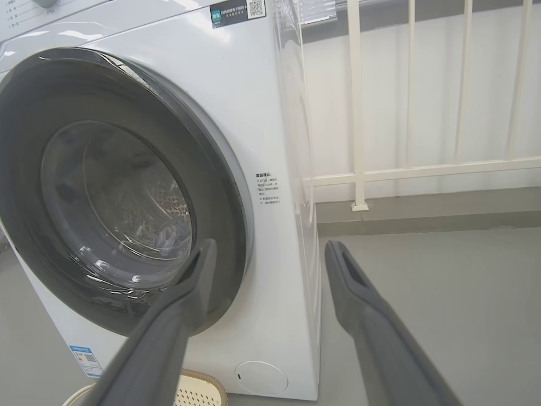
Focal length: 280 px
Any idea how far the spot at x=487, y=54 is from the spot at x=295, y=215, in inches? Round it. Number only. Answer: 41
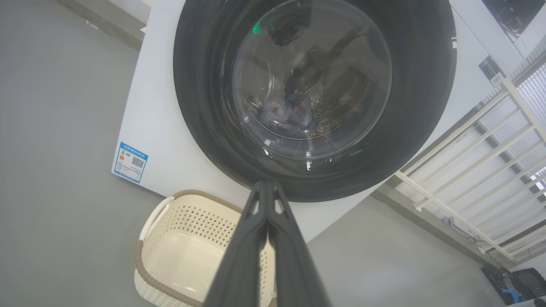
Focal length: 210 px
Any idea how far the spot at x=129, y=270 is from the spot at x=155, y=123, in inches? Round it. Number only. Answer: 12
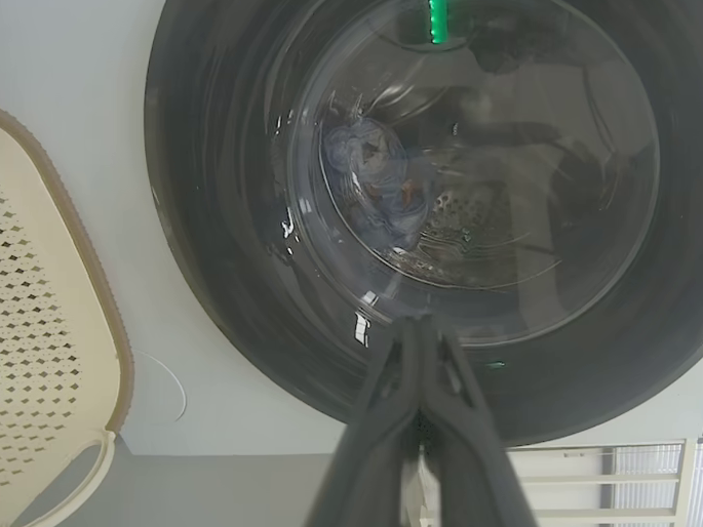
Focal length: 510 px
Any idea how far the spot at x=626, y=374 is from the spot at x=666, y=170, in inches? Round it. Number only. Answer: 6
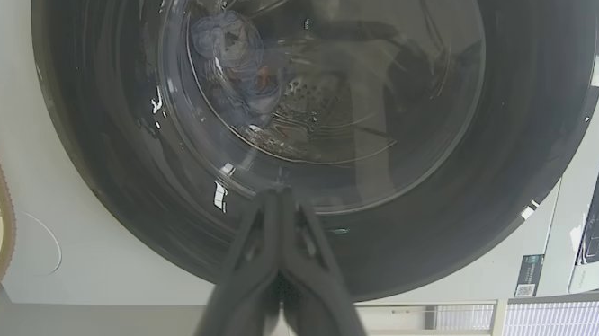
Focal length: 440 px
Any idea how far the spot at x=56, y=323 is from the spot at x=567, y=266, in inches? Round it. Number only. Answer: 28
